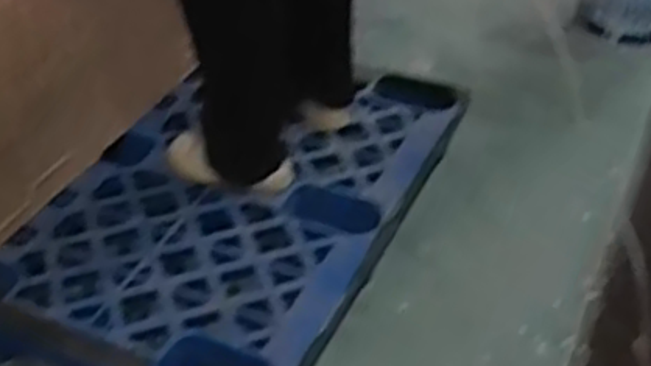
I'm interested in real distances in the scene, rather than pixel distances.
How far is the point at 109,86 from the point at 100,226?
248mm

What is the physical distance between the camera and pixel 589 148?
1.876 meters

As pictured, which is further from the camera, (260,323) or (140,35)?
(140,35)

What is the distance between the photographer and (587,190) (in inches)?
74.50

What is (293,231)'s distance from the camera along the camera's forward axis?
1.664 m

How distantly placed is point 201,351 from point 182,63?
62.5 centimetres

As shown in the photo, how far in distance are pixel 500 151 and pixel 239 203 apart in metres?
0.519

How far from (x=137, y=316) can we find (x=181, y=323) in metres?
0.087

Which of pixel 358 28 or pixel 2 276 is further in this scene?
pixel 358 28

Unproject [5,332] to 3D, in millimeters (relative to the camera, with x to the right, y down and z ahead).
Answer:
(-494, 231, 1469)

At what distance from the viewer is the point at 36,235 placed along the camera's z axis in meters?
1.619

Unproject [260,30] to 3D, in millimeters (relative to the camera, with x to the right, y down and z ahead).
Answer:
(-107, -253, 1577)

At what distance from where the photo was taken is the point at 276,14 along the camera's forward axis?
5.114 ft

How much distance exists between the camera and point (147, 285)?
5.080ft

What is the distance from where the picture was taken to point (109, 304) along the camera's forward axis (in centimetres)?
152.6

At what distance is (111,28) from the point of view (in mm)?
1635

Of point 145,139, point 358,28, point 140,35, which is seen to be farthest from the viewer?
point 358,28

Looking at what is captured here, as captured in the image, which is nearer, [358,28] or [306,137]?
[306,137]

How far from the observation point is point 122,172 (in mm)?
1763

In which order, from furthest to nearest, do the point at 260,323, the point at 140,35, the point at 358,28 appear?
the point at 358,28, the point at 140,35, the point at 260,323

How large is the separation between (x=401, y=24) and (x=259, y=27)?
917 millimetres

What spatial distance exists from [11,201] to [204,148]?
349 mm

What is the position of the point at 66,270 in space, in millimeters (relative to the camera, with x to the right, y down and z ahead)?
(-435, 146, 1596)
